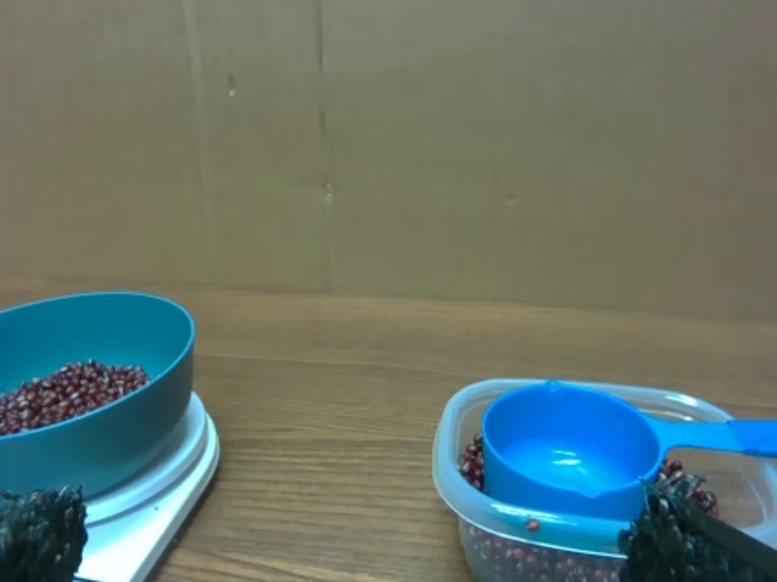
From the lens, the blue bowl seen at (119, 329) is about 0.40 m away.
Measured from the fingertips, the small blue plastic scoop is 0.26 m away.
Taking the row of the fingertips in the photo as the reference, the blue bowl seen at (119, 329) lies above it.
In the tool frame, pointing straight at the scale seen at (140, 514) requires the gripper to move down.
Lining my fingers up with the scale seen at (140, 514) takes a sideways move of 0.13 m to the left.
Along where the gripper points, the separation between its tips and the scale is 0.17 m.
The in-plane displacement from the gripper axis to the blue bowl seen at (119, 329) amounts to 0.18 m to the left and 0.11 m down.
